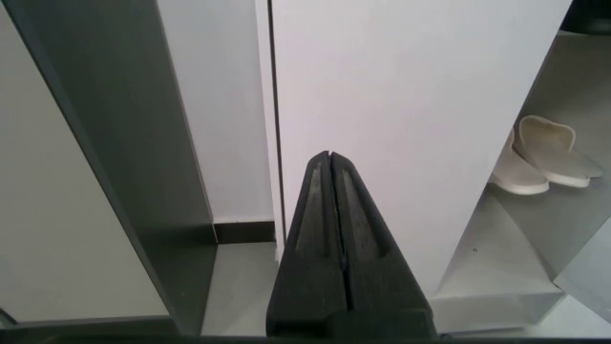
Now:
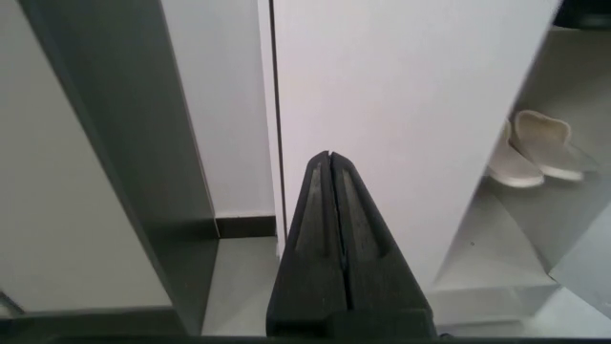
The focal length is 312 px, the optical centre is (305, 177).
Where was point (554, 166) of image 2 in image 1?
[559, 173]
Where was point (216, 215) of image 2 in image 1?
[214, 220]
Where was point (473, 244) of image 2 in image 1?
[475, 250]
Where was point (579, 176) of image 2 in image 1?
[584, 182]
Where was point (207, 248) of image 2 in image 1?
[205, 254]
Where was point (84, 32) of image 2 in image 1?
[78, 35]
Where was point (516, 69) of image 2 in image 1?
[523, 74]
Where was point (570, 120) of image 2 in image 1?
[575, 127]
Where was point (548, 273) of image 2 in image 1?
[553, 281]
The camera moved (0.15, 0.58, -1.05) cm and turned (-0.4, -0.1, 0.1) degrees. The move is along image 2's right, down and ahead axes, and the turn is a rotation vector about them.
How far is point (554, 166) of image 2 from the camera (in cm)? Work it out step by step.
Match in image 1: (559, 173)
Lens distortion: small
Corrected for the turn = (559, 173) rotated by (0.4, 0.1, -0.1) degrees = (560, 170)
Disparity in x = 560 - 554 = 6 px, too small to triangulate
Depth by eye: about 45.7 cm
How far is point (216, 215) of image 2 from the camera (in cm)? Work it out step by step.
Match in image 1: (214, 220)
Lens distortion: small
Corrected for the turn = (214, 220) rotated by (0.4, 0.1, -0.1) degrees = (215, 218)
Disparity in y = 218 - 215 = 3 px, too small to triangulate
Depth by eye: about 79.3 cm
